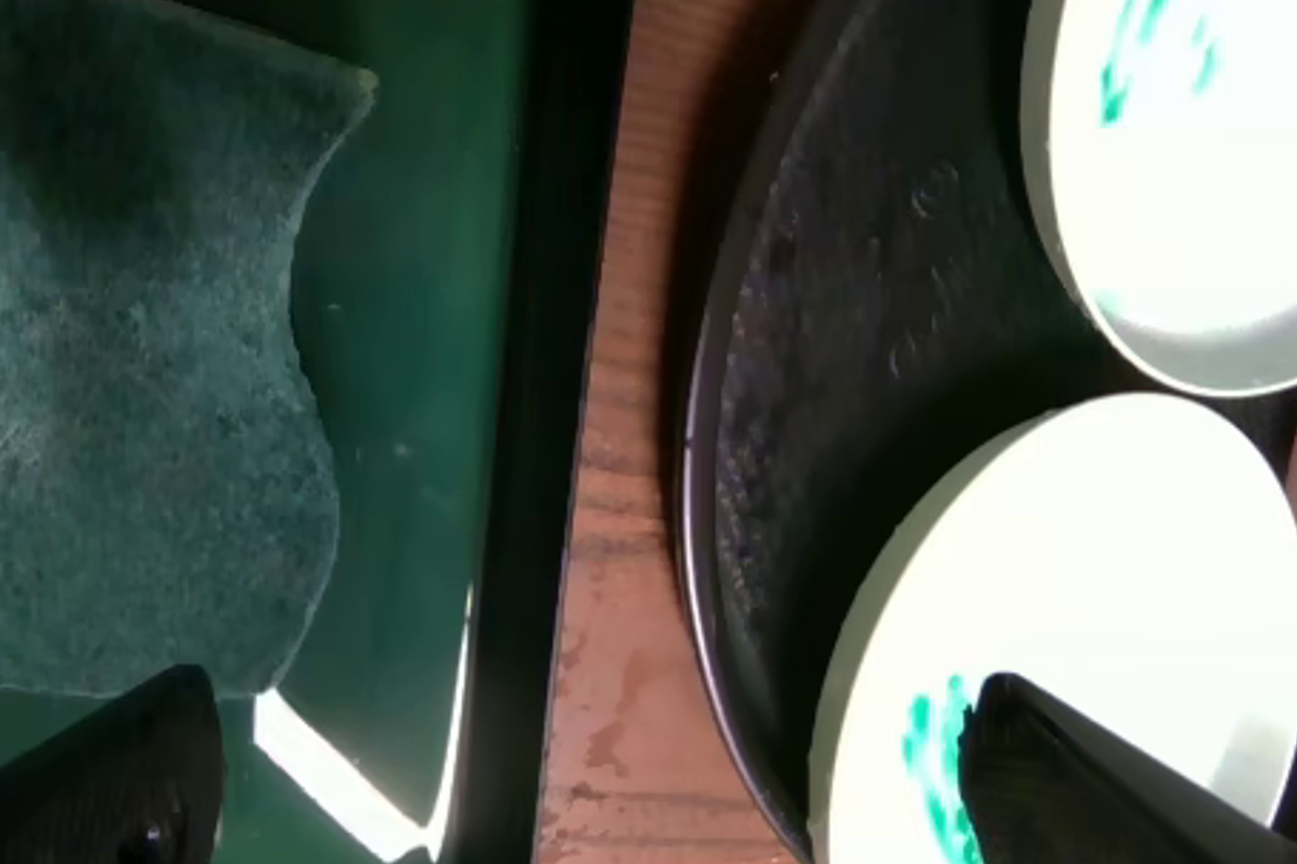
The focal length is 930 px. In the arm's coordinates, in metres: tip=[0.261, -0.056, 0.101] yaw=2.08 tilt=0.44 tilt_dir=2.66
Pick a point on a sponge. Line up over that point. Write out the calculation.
Sponge: at (104, 332)
Spot straight below the gripper: (405, 450)
Error right in the picture ≈ -0.051 m
Error up in the picture ≈ 0.030 m
Picture right, in the arm's axes = (cos(yaw), sin(yaw)) = (cos(2.08), sin(2.08)) = (-0.487, 0.873)
Picture up, in the arm's axes = (-sin(yaw), cos(yaw)) = (-0.873, -0.487)
Move = error right × picture right + error up × picture up = -0.051 × (-0.487, 0.873) + 0.030 × (-0.873, -0.487) = (-0.001, -0.059) m
Goal = tip + move = (0.261, -0.056) + (-0.001, -0.059) = (0.260, -0.115) m
Length of the move = √((-0.001)² + (-0.059)²) = 0.059 m
Lined up before moving (within 0.02 m)? 0.059 ≥ 0.02, so no
